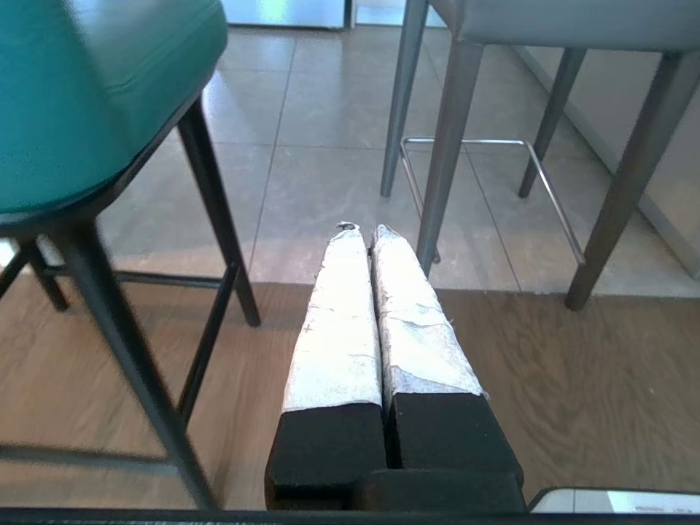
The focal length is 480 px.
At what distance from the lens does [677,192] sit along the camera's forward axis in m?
1.103

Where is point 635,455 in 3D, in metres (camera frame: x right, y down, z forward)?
(0.472, 0.320, 0.801)

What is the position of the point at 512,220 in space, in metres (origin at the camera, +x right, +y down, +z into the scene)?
(0.421, -0.109, 1.258)

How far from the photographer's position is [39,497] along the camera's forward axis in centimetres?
69.1

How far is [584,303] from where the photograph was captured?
1023 mm

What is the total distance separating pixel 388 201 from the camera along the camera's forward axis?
129.0 cm

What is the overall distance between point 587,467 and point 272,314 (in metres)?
0.620

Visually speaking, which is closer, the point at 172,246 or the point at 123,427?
the point at 123,427

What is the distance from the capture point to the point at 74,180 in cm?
31.7

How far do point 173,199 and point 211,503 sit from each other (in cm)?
80.9

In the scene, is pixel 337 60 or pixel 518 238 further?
pixel 337 60

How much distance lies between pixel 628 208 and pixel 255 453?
2.520 ft

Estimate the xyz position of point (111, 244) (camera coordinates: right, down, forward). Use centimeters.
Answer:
(-56.2, -4.2, 108.7)

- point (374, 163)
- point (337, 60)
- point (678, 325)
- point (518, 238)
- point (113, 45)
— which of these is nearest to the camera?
point (113, 45)

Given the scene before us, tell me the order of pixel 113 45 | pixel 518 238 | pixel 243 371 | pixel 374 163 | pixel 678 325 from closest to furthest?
pixel 113 45, pixel 243 371, pixel 678 325, pixel 518 238, pixel 374 163

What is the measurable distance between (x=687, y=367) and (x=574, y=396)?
10.10 inches

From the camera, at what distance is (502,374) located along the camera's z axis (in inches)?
35.52

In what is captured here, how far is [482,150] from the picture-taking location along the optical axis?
153.0cm

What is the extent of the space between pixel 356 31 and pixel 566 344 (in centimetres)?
189.6

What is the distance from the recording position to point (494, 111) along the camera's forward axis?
5.660ft

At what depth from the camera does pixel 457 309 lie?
3.340 ft

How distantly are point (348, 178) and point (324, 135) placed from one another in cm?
25.3
